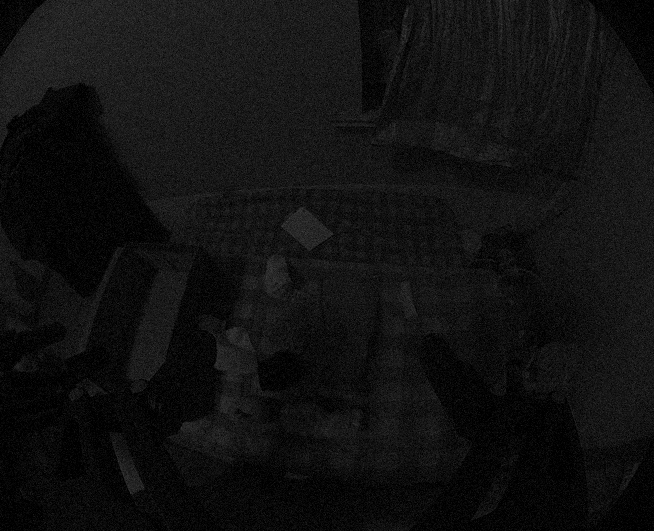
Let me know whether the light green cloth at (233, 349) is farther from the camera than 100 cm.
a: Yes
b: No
b

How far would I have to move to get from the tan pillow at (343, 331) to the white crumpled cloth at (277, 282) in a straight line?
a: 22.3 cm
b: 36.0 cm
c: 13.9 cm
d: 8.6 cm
c

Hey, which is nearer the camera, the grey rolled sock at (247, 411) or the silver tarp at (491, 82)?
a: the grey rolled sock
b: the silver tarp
a

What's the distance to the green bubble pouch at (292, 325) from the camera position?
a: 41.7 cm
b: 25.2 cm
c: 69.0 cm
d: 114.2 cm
a

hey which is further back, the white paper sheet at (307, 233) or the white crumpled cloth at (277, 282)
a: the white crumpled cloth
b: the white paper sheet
b

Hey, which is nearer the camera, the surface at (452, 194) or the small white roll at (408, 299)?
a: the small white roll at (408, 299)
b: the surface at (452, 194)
a

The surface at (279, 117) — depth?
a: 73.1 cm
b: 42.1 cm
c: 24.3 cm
a

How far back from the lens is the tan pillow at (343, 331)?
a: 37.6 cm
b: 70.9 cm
a

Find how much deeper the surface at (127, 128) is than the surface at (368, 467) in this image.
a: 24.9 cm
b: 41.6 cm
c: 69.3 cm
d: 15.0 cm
b

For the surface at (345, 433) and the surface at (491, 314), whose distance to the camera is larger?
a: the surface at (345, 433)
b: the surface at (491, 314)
b

